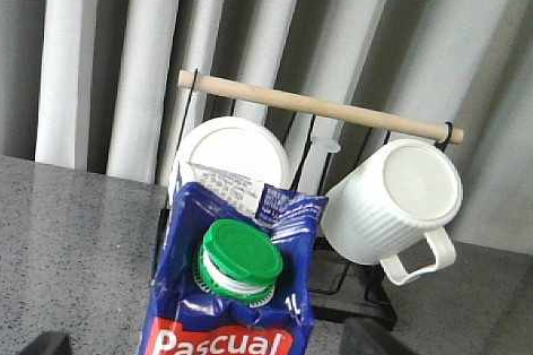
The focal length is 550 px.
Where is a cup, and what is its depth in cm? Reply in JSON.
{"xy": [401, 197], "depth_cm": 42.0}
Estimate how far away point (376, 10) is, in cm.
55.7
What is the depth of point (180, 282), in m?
0.190
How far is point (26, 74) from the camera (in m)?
0.630
